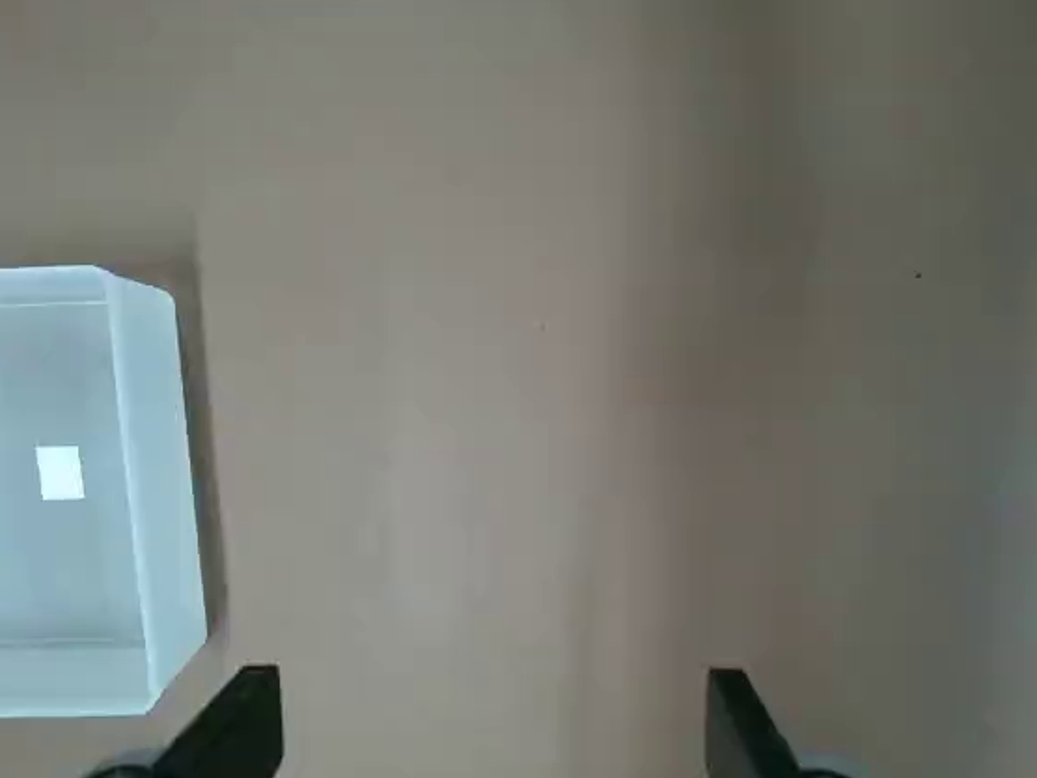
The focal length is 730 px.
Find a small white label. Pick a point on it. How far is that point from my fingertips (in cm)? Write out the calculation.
Where the fingertips would meet: at (498, 679), depth: about 15.6 cm
Small white label: at (58, 463), depth: about 61.2 cm
Ahead = object depth - fingertip depth = 61.2 - 15.6 = 45.6 cm
Right of the fingertips: about -39.9 cm
Down from the fingertips: about -3.5 cm
Total distance = sqrt(ahead^2 + right^2 + down^2) = sqrt(45.6^2 + (-39.9)^2 + (-3.5)^2) = 60.7 cm
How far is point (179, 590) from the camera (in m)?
0.58
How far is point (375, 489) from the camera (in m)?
0.61
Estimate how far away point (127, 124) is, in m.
0.57
